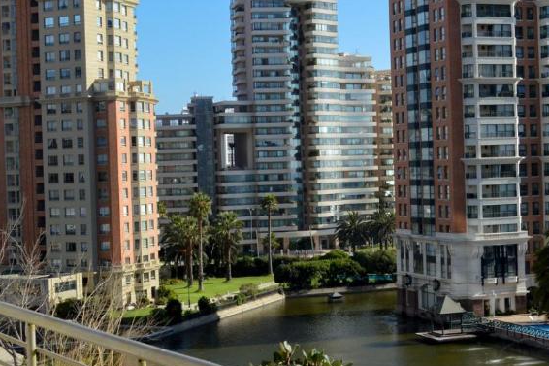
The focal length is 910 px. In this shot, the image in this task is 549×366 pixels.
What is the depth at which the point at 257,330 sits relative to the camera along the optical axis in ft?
169

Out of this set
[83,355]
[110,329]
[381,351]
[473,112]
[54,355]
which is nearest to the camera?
[54,355]

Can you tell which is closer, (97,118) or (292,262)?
(97,118)

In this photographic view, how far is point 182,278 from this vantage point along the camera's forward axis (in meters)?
71.8

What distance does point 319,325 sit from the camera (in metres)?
53.8

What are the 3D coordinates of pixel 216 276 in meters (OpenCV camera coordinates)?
(-4.62, 7.43, 72.74)

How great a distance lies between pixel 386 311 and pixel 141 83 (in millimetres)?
22320

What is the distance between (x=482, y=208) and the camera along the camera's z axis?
55.3 meters

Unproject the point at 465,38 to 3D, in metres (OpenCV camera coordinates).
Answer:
(11.46, -8.72, 55.69)

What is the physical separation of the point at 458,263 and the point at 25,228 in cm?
2806

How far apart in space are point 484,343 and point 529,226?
40.6ft

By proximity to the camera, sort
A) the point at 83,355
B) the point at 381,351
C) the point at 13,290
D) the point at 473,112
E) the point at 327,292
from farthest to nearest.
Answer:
1. the point at 327,292
2. the point at 473,112
3. the point at 381,351
4. the point at 13,290
5. the point at 83,355

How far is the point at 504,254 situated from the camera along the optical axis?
55.8 metres

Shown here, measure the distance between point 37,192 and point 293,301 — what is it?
19.2 m

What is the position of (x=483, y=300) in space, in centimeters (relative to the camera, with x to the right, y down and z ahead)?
(1229, 691, 5466)

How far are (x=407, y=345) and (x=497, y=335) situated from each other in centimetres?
549

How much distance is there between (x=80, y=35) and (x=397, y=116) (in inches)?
847

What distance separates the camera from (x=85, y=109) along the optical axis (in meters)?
59.1

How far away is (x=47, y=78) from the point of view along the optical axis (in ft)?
197

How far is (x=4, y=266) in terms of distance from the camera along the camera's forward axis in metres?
57.6

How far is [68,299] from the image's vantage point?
4973cm

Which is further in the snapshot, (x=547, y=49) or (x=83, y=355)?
(x=547, y=49)
